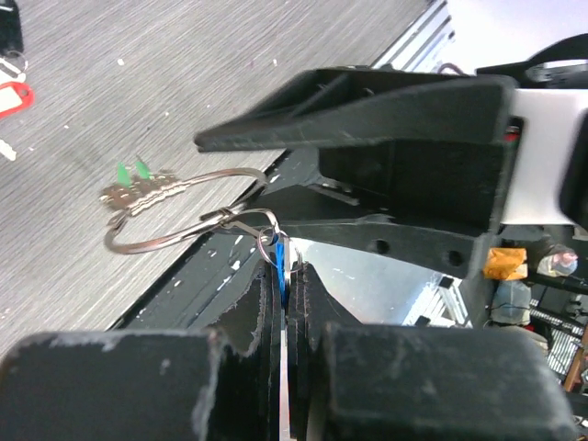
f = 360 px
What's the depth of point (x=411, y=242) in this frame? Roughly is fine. 0.16 meters
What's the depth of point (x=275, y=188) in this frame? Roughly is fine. 0.48 meters
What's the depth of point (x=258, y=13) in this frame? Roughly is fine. 0.43 meters
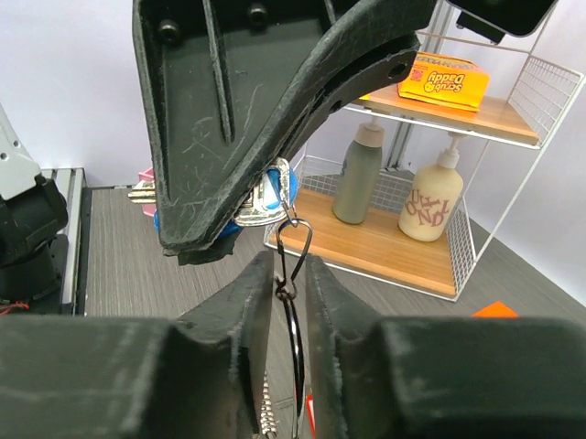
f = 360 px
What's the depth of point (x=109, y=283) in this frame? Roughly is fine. 0.46 meters
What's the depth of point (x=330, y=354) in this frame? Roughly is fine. 0.06 meters
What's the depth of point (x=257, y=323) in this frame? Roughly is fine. 0.10 meters
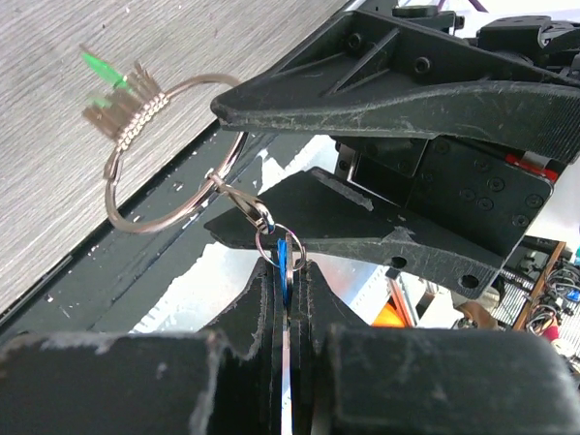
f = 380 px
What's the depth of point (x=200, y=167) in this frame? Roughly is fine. 0.42 meters
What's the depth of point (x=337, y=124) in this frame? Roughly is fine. 0.12 meters
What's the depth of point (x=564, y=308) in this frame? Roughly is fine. 2.59 meters
